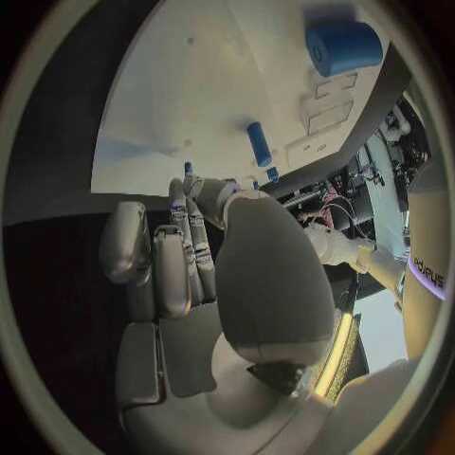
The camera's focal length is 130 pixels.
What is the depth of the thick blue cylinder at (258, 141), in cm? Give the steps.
True span ≈ 4.2 cm
Opposite edges: (252, 123), (266, 165)
Span in pixels = √((266 − 252)² + (165 − 123)²) = 44 px
Distance = focal length × true span / span in pixels = 130 × 4.2 / 44 = 12.4 cm
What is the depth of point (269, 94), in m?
0.092
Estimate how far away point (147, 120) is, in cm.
8.1
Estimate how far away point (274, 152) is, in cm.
20.1
